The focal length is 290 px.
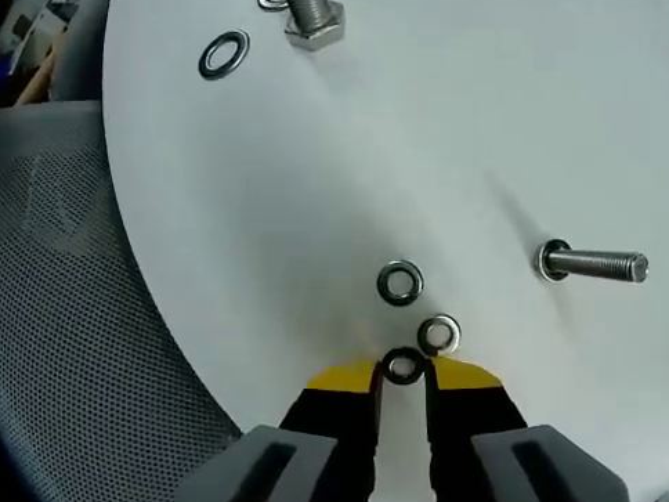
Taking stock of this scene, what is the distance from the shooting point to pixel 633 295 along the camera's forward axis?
9.5 cm

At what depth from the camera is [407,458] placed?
0.124m

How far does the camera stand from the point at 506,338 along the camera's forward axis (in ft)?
0.369

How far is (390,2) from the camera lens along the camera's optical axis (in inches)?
4.67

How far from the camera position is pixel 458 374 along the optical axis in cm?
8.5

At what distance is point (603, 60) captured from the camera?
91mm

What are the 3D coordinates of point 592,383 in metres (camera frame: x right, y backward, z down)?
(0.136, -0.101, 0.079)

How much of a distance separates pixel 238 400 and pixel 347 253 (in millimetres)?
103

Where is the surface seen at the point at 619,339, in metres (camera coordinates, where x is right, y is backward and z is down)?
(0.152, -0.097, 0.055)

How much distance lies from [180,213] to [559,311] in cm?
20.1

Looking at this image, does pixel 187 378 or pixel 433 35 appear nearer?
pixel 433 35

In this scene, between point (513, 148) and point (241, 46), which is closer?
point (513, 148)

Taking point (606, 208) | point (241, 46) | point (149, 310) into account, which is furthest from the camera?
point (149, 310)

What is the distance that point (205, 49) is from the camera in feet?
0.469

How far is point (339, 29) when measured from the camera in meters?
0.120

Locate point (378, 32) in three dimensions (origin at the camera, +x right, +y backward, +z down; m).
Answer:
(0.017, -0.121, -0.114)

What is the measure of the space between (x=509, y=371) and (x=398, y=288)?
2.72 inches

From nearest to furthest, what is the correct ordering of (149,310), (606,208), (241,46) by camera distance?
(606,208), (241,46), (149,310)

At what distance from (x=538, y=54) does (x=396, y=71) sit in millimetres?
84

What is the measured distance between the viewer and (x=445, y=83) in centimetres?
11.5

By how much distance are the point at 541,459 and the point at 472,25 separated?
186 millimetres

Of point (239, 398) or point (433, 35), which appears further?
point (239, 398)

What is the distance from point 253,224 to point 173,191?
59mm
